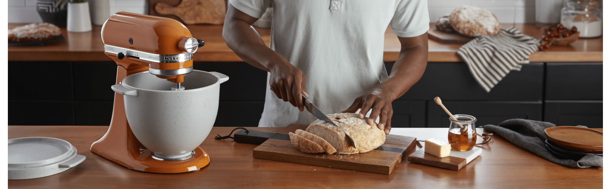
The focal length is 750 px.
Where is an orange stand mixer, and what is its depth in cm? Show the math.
Location: (159, 62)
Edge pixels: (142, 171), (148, 15)
Span in pixels = sqrt((148 - 142)^2 + (171 - 15)^2) = 156 px
Physical span ≈ 34.3 cm
Distance = focal length * physical span / span in pixels = 750 * 34.3 / 156 = 164.9 cm
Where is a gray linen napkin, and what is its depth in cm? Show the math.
Location: (537, 141)
Edge pixels: (483, 126), (602, 166)
Span in pixels = sqrt((602 - 483)^2 + (166 - 126)^2) = 126 px
Physical span ≈ 31.8 cm
Distance = focal length * physical span / span in pixels = 750 * 31.8 / 126 = 189.3 cm
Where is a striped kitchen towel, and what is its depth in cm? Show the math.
Location: (497, 55)
Edge pixels: (468, 66), (537, 40)
Span in pixels = sqrt((537 - 468)^2 + (66 - 40)^2) = 74 px
Physical span ≈ 29.9 cm
Distance = focal length * physical span / span in pixels = 750 * 29.9 / 74 = 303.0 cm
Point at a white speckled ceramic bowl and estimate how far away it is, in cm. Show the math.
Location: (171, 110)
Edge pixels: (126, 113), (217, 108)
Span in pixels = sqrt((217 - 126)^2 + (113 - 108)^2) = 91 px
Physical span ≈ 20.0 cm
Distance = focal length * physical span / span in pixels = 750 * 20.0 / 91 = 164.8 cm
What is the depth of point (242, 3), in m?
2.160
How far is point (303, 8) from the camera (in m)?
2.114
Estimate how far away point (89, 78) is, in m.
3.047
